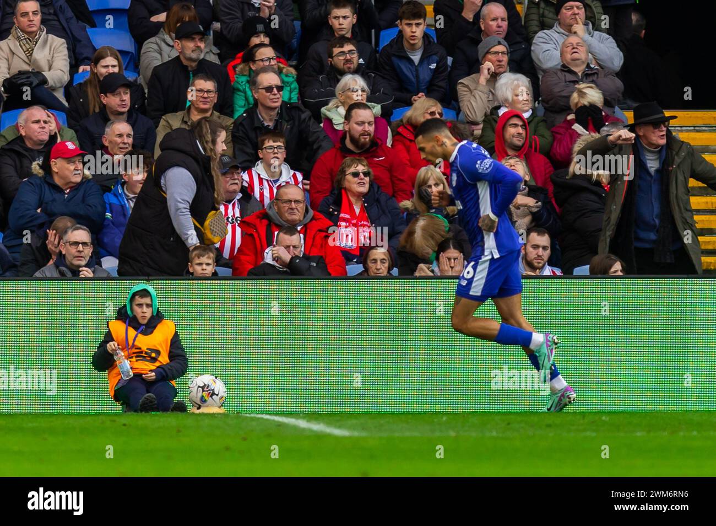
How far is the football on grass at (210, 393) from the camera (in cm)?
981.2
